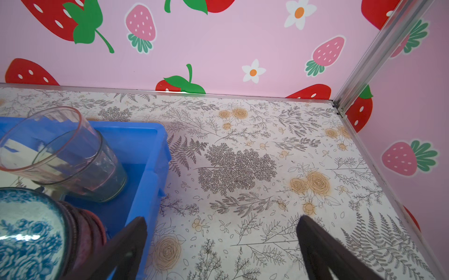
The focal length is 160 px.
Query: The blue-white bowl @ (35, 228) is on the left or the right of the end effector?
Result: left
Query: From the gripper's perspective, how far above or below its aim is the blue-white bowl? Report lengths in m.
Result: down: 0.061
